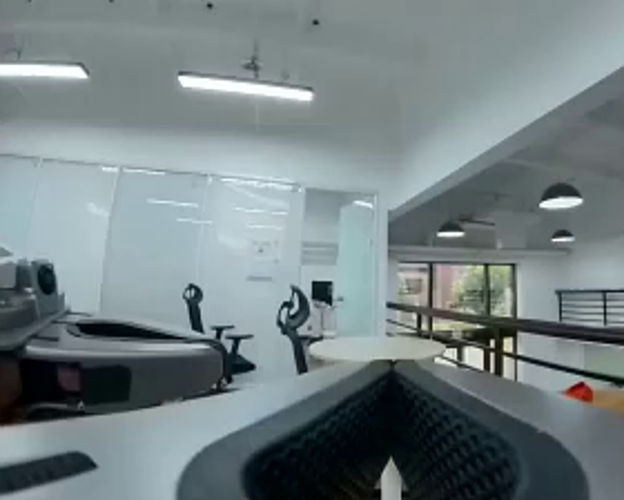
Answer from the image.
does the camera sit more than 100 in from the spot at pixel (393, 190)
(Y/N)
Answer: Y
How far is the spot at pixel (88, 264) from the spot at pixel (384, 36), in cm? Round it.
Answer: roughly 415 cm
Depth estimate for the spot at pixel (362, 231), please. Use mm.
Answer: 4475 mm.
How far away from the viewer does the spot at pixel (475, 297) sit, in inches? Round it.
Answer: The spot at pixel (475, 297) sits about 290 in away.
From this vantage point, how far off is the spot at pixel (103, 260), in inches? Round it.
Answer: Its depth is about 149 in.
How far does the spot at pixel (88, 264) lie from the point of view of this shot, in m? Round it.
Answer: Depth: 3.78 m.
